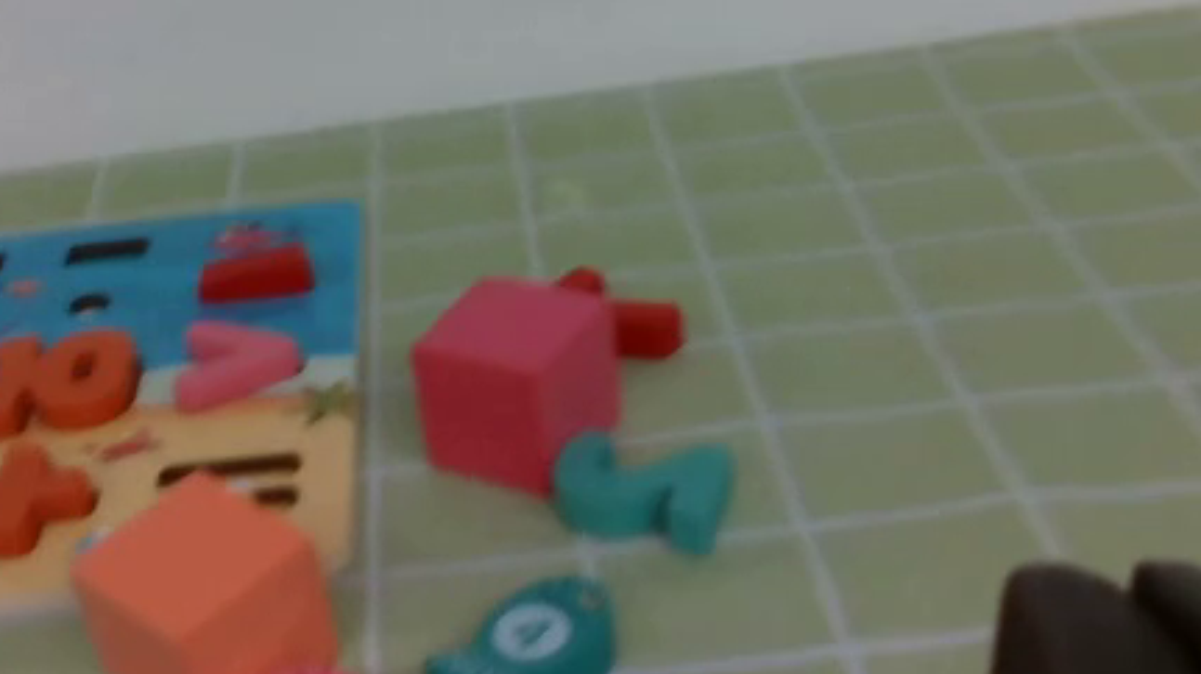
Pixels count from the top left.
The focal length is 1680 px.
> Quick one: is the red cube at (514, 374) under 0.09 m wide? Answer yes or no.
Yes
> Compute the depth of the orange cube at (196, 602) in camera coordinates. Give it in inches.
Approximately 12.9 in.
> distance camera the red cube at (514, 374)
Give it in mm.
The camera is 389 mm from the red cube at (514, 374).
